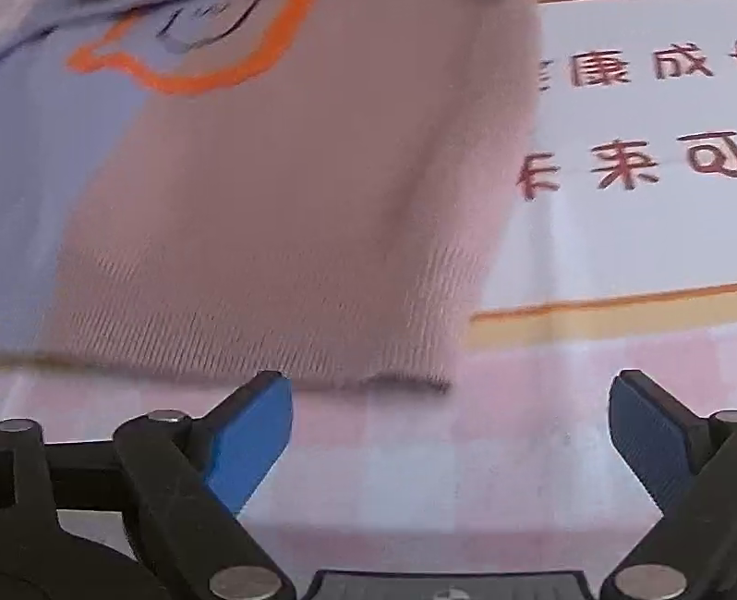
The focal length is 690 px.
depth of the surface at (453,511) That's 0.178 m.
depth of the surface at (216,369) That's 0.212 m.
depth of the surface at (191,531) That's 0.069 m.
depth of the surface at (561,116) That's 0.260 m.
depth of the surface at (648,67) That's 0.268 m.
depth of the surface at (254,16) That's 0.353 m.
